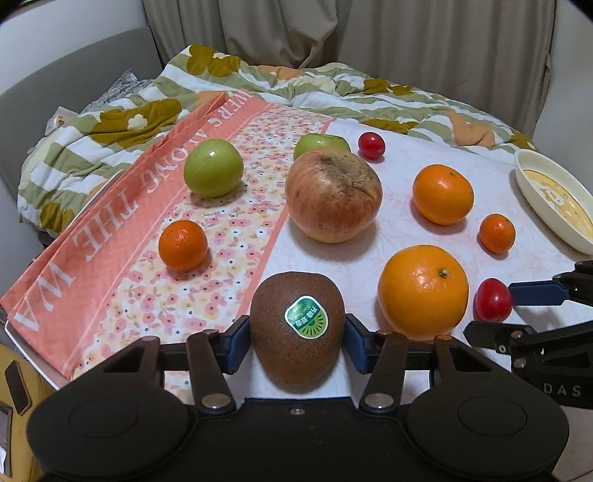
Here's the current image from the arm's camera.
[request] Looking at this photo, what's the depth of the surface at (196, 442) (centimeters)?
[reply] About 4.6 cm.
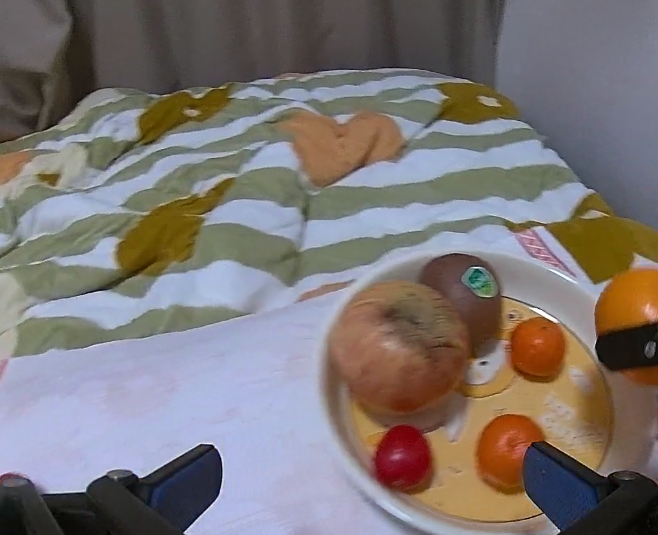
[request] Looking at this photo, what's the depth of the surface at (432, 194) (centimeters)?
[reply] About 74.7 cm.
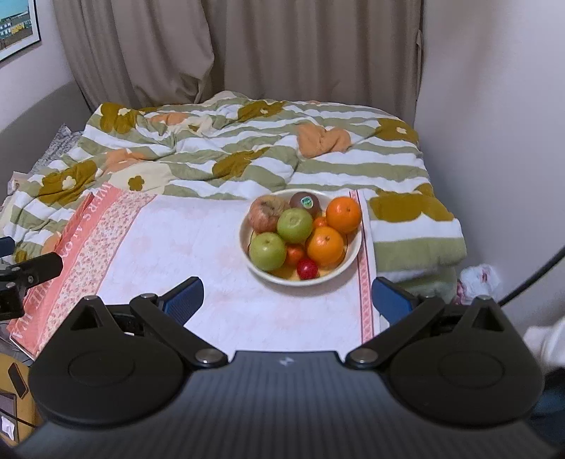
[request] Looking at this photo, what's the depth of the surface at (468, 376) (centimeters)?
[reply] About 4.0 cm.
